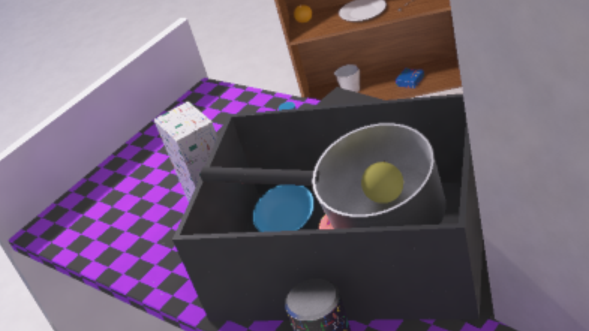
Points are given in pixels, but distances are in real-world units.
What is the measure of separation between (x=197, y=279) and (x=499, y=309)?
0.42 meters

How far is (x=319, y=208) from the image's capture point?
1381mm

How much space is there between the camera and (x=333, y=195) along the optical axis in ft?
3.97

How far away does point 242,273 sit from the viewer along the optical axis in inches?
45.47

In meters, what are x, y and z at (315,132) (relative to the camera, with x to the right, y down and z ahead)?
(0.034, -0.053, 1.343)

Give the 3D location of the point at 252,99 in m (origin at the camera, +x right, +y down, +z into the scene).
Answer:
(-0.087, -0.137, 1.724)

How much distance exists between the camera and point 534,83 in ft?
2.67

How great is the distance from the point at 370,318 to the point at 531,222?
0.31 meters

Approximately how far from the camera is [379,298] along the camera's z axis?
1131 mm

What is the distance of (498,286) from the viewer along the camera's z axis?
3.487ft

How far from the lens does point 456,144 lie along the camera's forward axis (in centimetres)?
130.2

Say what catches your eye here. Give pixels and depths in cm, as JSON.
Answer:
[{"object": "can", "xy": [319, 324], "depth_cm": 105.3}, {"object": "pot", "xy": [346, 175], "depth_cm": 122.4}, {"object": "bowl", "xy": [284, 208], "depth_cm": 136.8}]

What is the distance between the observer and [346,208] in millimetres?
1214
